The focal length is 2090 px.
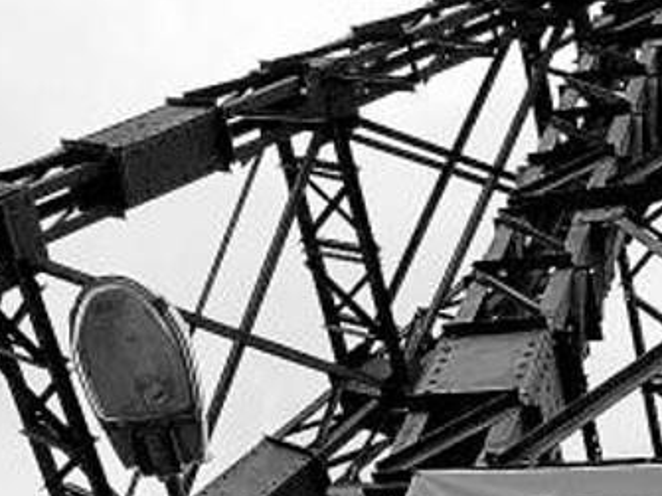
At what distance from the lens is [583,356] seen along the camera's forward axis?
10657 mm

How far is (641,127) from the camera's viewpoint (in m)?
12.7

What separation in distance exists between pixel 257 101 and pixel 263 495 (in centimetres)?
226

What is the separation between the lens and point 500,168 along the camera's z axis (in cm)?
1371

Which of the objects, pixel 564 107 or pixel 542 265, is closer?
pixel 542 265

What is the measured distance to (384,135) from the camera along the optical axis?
43.1 ft

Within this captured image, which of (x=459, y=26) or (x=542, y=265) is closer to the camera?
(x=542, y=265)

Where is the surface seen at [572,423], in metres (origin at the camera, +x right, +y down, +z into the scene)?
(1.02, 0.75, 8.92)

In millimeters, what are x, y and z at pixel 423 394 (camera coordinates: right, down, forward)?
(432, 682, 9789)

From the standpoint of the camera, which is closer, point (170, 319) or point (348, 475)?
point (170, 319)

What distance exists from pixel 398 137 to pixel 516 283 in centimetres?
270

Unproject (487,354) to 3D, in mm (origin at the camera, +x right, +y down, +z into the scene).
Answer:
(742, 509, 10028)

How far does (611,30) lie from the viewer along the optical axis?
45.0 ft

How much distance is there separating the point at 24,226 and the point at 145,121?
1.59m

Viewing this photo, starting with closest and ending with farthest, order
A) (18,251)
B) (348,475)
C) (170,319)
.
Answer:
(170,319) < (18,251) < (348,475)

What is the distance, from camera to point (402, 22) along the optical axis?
532 inches

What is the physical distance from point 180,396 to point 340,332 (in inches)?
235

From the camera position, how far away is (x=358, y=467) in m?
12.5

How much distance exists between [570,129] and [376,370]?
1867 mm

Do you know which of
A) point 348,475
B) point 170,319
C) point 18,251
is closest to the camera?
point 170,319

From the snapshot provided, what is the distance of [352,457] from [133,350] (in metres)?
5.56

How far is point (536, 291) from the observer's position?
10757mm

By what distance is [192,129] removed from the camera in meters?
11.4
